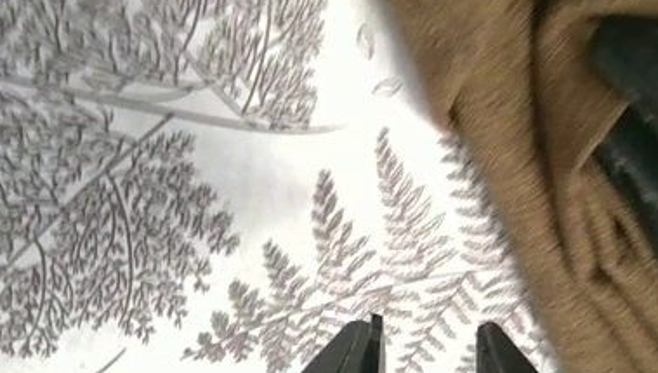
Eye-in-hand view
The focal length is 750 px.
Query: Is the spot at [105, 11] nearer to the point the photo was taken from than the spot at [460, 320]? Format: JSON
Result: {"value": true}
Query: Is the spot at [28, 139] nearer to the point the photo was taken from than the spot at [296, 196]? Format: JSON
Result: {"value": true}
Query: How far away does the spot at [360, 35] sit from the point where this was shot (centimeters)? Format: JSON
Result: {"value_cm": 17.1}
Query: Distance from camera to the spot at [230, 2]: does it exceed 30 centimeters? Format: JSON
Result: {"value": false}
